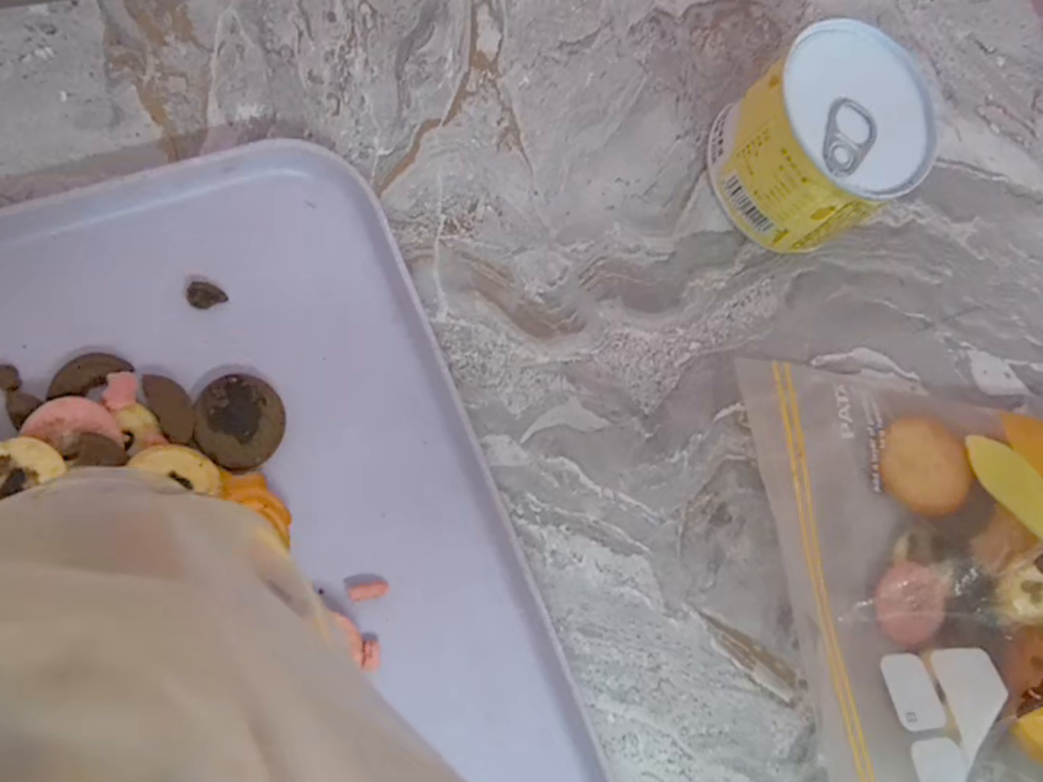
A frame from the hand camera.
<question>I need the width of the yellow tin. I need it in metres.</question>
<answer>0.069</answer>
<question>From this vantage point, how far off is the ziploc bag @ (988, 594), in metres?</question>
<answer>0.402</answer>
